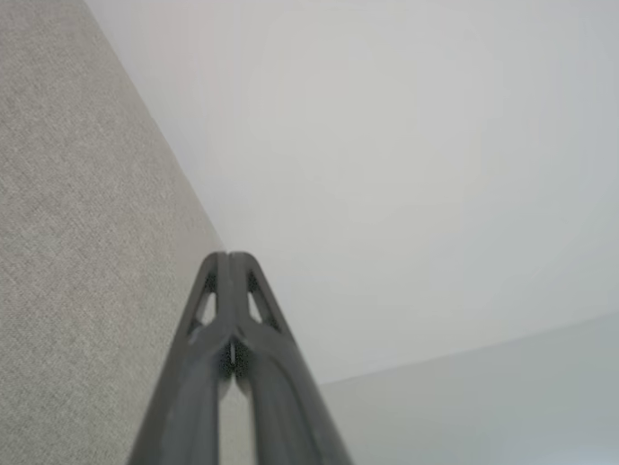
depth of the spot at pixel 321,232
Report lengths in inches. 28.6
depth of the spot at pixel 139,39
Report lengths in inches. 21.2
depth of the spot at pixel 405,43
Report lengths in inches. 21.7
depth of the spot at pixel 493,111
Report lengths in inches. 23.9
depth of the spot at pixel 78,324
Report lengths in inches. 8.5
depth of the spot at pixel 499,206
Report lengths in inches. 27.7
